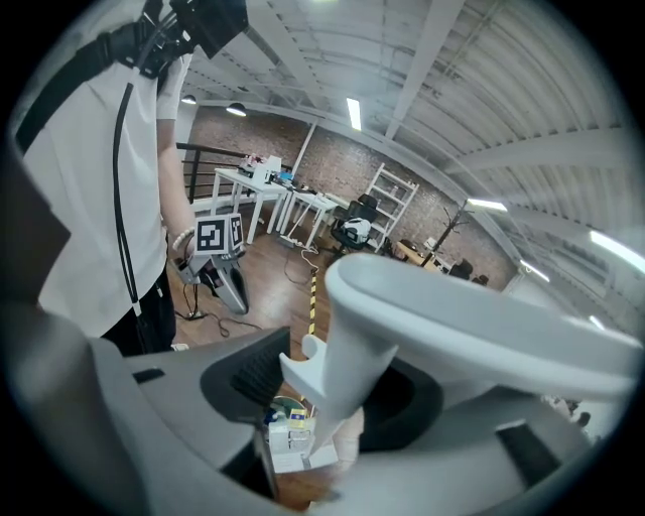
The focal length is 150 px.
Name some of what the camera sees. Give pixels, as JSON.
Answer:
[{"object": "handle", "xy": [363, 334]}]

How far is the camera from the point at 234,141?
404.4cm

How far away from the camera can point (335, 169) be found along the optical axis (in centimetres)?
391.2

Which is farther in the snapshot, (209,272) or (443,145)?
(443,145)

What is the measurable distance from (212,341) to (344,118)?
4795mm

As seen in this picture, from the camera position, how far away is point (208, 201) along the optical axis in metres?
2.099

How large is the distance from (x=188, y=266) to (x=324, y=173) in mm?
4456

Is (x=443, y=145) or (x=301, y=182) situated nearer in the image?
(x=443, y=145)

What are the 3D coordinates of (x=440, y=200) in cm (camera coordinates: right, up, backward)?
(336.1, 152.4, -346.0)

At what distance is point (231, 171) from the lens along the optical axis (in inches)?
68.07

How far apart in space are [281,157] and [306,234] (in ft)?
9.546

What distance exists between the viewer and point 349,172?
3.858 metres

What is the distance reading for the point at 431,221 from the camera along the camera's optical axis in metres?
3.722

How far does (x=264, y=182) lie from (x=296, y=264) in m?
1.113

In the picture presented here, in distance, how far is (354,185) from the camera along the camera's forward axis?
12.982 feet

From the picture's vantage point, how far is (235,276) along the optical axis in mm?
302

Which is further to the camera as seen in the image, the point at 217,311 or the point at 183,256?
the point at 217,311

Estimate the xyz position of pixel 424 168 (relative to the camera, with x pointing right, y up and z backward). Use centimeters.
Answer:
(275.3, 227.3, -323.9)
